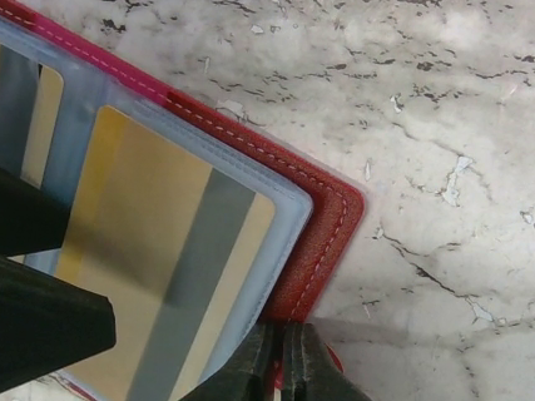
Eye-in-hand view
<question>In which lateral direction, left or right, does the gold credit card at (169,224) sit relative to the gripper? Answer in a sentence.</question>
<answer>In this image, the gold credit card at (169,224) sits on the gripper's left.</answer>
